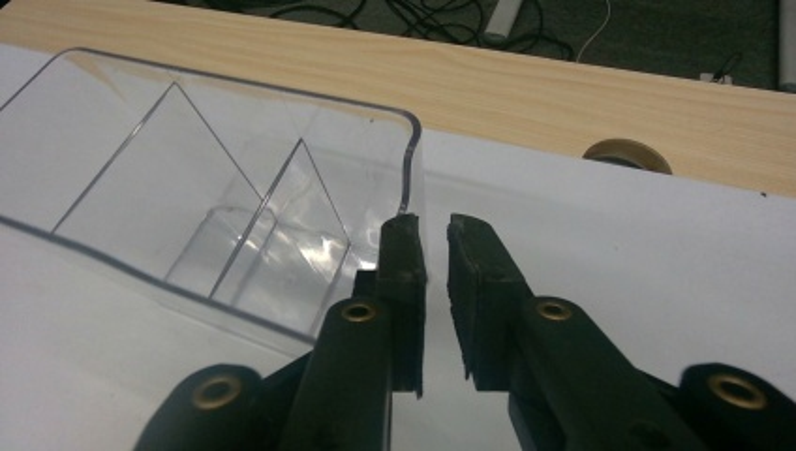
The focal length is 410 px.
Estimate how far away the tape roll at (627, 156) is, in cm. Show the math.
True size ≈ 4.1 cm
Edge pixels: (592, 146), (665, 160)
Apparent size = √((665 - 592)² + (160 - 146)²) = 74 px
Distance from the camera = focal length · true size / apparent size = 410 · 4.1 / 74 = 22.7 cm
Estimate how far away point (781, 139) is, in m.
0.23
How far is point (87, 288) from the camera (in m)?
0.21
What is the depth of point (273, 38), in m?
0.32
